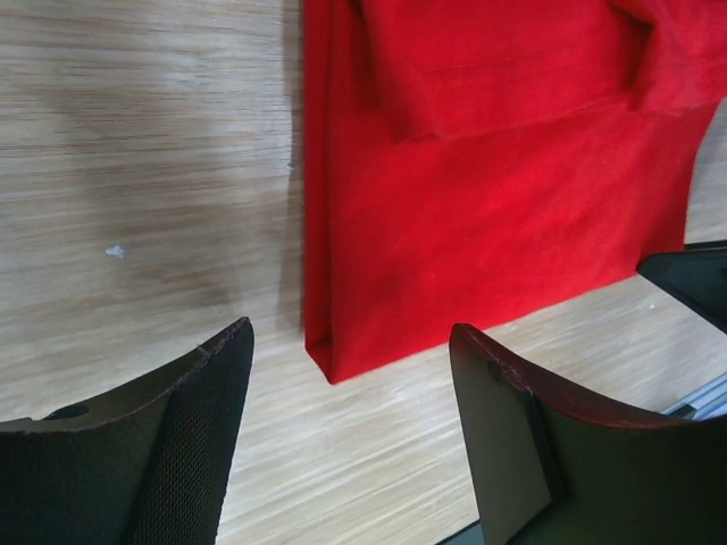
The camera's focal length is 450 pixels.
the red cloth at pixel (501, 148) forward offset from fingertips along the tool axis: 6 centimetres
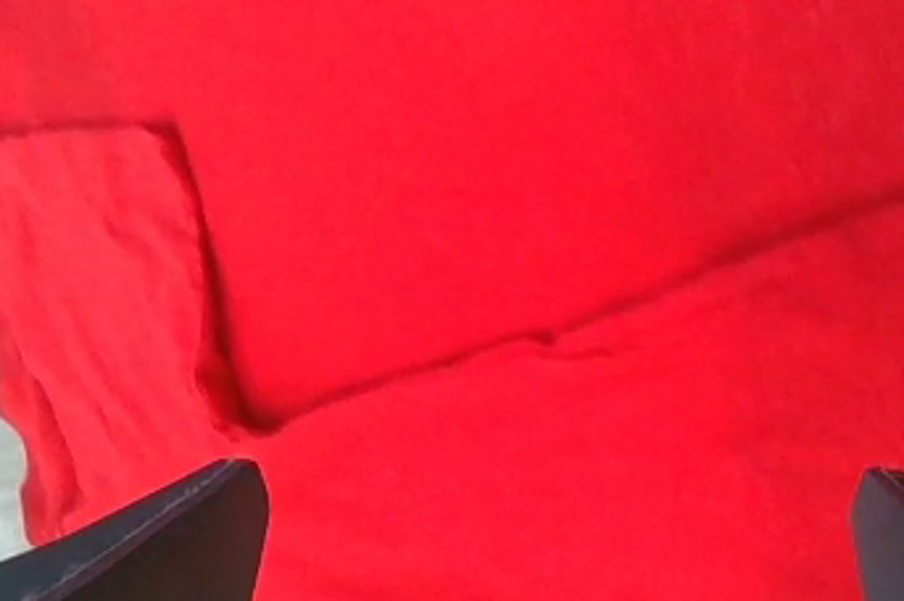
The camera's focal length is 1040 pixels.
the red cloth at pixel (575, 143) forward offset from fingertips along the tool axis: 17 centimetres
